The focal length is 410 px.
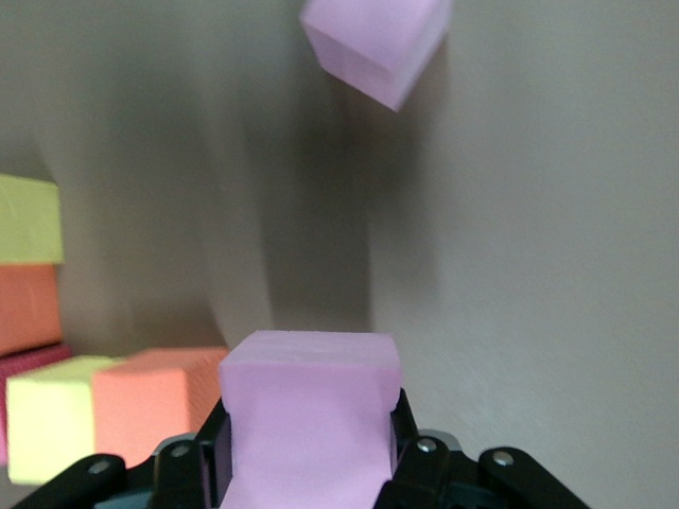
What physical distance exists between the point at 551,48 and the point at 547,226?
111 mm

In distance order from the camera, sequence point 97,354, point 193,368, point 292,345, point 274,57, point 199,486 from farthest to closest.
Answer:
point 97,354
point 274,57
point 193,368
point 292,345
point 199,486

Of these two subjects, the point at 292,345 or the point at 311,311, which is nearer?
the point at 292,345

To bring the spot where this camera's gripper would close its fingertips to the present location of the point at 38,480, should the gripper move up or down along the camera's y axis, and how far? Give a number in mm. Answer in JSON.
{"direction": "down", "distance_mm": 75}

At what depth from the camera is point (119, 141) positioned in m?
0.306

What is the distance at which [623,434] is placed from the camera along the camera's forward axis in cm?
24.9

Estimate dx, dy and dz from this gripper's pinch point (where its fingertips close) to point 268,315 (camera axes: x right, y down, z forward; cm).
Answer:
(-4.0, -1.9, 12.2)

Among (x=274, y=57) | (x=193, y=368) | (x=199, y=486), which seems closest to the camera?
(x=199, y=486)

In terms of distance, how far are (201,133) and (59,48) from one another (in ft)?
0.457

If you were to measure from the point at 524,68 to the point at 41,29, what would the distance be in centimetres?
35.9

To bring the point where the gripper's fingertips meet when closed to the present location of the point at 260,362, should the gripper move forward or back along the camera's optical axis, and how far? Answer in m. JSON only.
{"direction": "back", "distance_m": 0.027}

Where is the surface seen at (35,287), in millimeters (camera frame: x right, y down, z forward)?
(-220, 23, 292)

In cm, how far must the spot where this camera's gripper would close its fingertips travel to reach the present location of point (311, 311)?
12.0

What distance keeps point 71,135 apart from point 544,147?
34.1 cm

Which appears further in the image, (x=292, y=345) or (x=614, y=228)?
(x=614, y=228)

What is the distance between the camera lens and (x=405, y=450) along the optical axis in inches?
4.44

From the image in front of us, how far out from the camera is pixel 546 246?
0.257 m

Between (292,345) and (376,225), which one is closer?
(292,345)

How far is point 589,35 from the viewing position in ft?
0.820

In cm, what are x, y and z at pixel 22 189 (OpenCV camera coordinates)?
(-22.3, -4.7, 28.4)

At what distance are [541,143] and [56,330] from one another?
0.365 meters

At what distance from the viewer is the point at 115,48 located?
306 millimetres

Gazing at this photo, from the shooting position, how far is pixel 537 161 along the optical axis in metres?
0.256

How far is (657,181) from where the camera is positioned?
244 mm

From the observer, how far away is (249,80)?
0.942 ft

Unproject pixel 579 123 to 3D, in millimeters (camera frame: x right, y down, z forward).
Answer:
(147, -82, 251)

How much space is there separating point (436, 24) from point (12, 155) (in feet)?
1.092
